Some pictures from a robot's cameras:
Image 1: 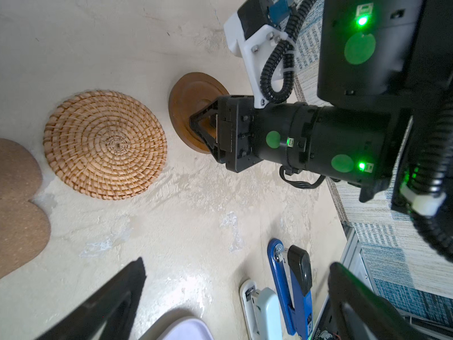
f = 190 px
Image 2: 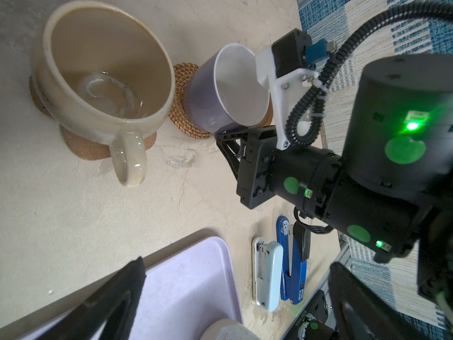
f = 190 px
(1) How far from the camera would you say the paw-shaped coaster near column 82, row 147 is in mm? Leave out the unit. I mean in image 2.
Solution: 197
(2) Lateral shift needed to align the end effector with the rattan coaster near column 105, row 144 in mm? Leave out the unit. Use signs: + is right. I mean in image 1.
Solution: -131
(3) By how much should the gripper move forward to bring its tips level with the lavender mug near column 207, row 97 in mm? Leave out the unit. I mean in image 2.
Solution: 170
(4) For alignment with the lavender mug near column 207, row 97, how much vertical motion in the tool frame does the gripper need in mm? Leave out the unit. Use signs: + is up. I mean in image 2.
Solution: 53
